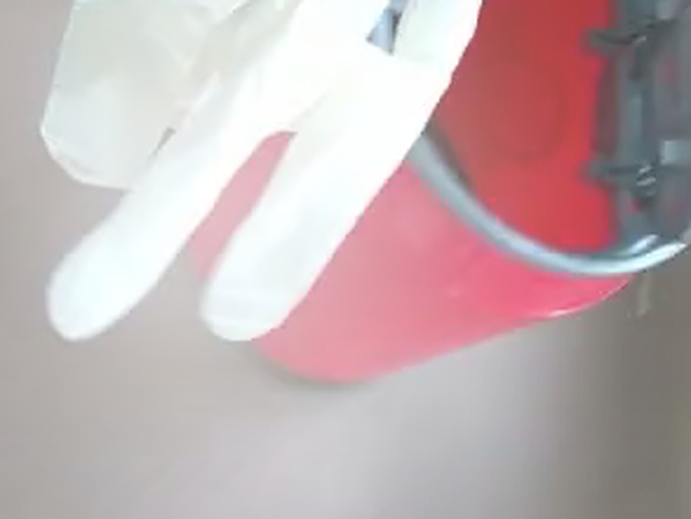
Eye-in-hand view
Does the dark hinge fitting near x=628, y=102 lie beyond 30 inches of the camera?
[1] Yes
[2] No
2
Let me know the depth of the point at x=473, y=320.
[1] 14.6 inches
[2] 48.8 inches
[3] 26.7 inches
1
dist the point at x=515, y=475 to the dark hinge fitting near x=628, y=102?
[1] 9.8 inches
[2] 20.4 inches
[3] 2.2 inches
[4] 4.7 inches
1
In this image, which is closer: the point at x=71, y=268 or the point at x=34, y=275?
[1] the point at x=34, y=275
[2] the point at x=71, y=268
2
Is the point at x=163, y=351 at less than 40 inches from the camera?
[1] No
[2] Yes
2
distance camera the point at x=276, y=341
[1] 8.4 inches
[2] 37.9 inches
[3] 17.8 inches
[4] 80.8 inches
3
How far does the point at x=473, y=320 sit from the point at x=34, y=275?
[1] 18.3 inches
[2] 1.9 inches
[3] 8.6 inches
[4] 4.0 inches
3
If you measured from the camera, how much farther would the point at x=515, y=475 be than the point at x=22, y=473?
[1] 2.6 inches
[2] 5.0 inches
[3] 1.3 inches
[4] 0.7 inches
2
